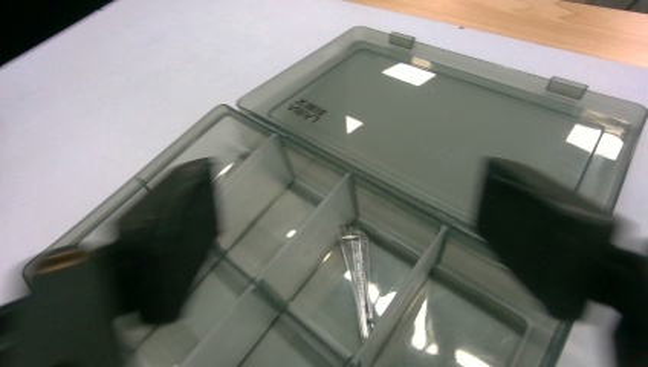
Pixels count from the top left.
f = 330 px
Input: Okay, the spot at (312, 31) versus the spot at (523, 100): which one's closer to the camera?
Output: spot at (523, 100)
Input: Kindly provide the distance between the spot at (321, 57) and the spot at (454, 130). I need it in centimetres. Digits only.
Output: 11.9
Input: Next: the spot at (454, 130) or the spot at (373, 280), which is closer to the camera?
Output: spot at (373, 280)
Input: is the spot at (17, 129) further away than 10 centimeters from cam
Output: yes
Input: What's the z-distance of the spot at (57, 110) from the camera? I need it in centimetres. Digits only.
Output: 29.5
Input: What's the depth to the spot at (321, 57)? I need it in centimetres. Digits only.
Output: 26.1
